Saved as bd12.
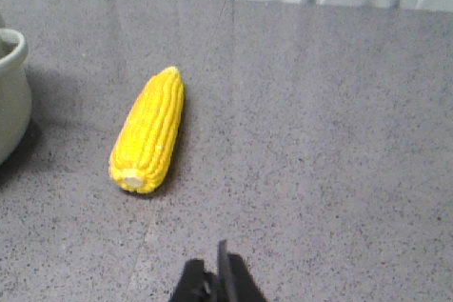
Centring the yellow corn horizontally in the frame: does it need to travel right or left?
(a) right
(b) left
(a) right
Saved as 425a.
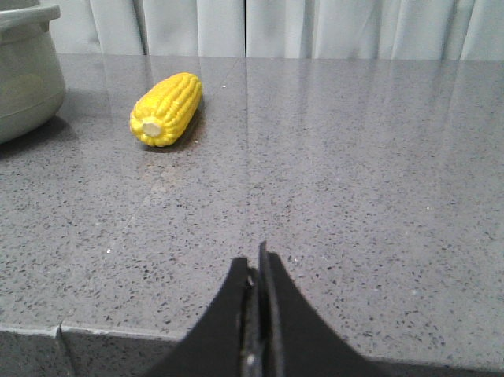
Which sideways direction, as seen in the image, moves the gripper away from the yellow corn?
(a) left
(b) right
(b) right
